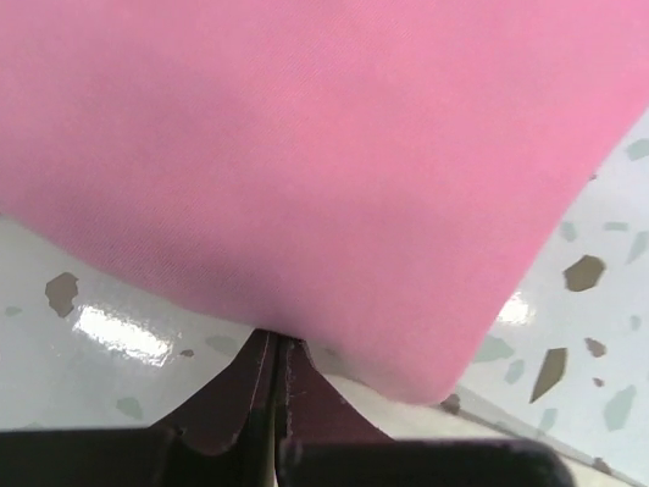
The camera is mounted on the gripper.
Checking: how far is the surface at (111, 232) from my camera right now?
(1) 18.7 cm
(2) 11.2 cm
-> 2
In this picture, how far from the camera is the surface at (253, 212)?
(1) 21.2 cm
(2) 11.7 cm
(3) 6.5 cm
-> 2
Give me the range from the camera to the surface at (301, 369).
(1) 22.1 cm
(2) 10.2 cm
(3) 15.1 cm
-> 2
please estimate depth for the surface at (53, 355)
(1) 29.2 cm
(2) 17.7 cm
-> 2
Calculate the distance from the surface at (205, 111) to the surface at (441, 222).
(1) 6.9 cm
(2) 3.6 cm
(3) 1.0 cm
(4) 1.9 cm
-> 1
